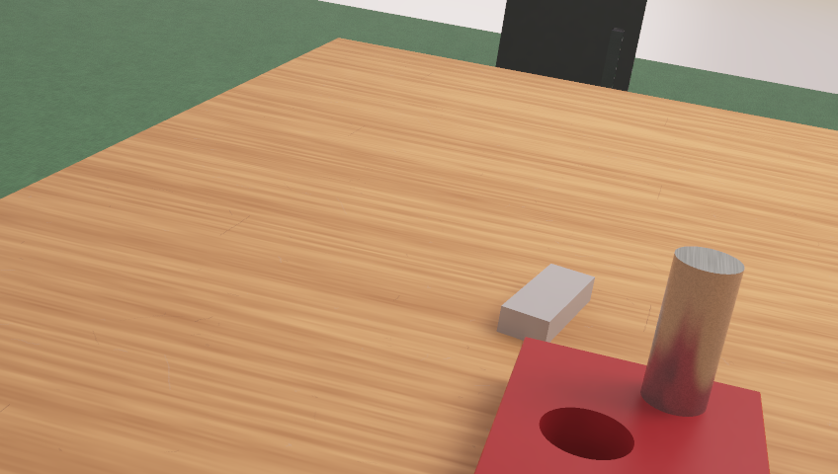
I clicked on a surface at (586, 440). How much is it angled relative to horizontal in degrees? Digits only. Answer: 90
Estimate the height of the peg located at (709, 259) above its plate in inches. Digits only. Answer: 2.4
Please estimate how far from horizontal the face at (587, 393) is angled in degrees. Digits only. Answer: 0
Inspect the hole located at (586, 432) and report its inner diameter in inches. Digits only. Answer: 1.4
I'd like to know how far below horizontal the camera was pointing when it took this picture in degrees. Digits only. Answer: 21
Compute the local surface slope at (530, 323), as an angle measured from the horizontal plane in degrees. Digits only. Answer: 90
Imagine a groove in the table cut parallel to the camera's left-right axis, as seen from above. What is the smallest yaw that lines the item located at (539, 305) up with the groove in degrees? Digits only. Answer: 63
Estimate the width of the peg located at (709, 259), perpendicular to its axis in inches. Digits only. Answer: 1.0
